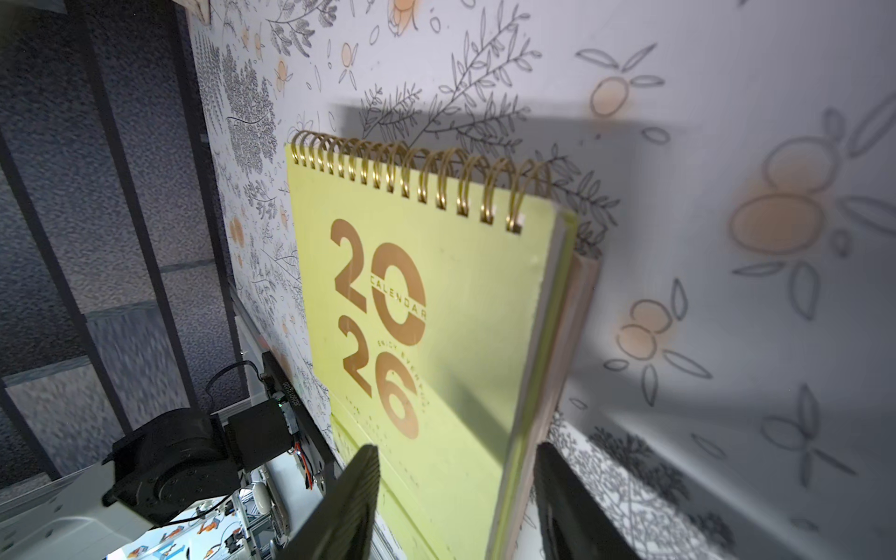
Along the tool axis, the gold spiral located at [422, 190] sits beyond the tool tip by 0.029 m.
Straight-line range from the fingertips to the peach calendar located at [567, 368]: 0.044 m.
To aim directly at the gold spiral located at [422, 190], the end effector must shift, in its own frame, up.
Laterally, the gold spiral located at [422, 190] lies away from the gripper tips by 0.009 m left.
